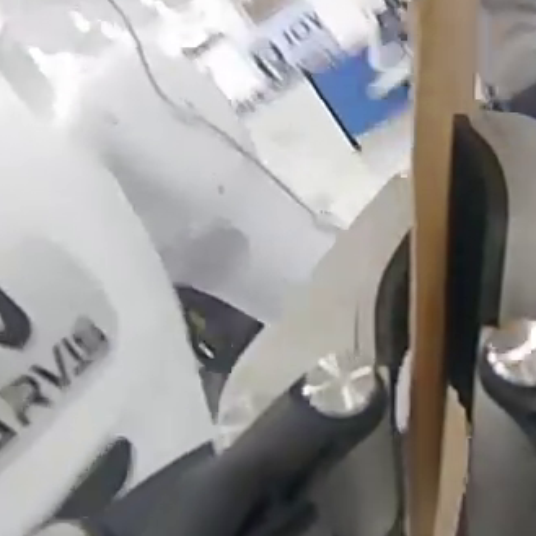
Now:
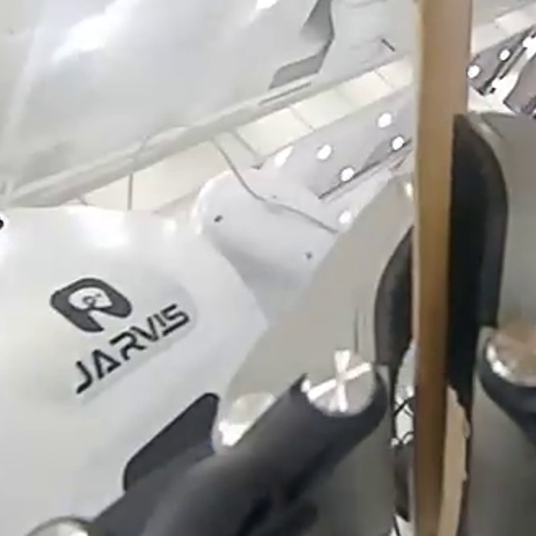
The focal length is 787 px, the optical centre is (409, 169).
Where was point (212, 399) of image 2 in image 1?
[126, 446]
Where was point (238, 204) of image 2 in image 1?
[141, 104]
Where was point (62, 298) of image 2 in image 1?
out of view
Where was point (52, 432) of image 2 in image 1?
out of view
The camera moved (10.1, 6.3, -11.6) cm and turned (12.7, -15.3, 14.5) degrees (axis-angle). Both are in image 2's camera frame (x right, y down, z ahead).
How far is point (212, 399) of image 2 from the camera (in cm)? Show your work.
Same point in image 1: (126, 446)
Lens distortion: too large to triangulate
Estimated depth ≈ 37.9 cm
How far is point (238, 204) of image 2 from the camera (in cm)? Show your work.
Same point in image 1: (141, 104)
Lens distortion: small
Corrected for the turn = (141, 104) rotated by (-12.7, 15.3, -14.5) degrees = (372, 318)
Disparity in x = 372 − 238 = 134 px
Pixels from centre = 372 − 409 = -37 px
Depth = (focal length × move right − pixels from centre × move ahead) / disparity = (787 × 10.1 − (-37) × (-11.6)) / 134 = (7948.7 − 429.2) / 134 = 7519.5 / 134 = 56.1 cm
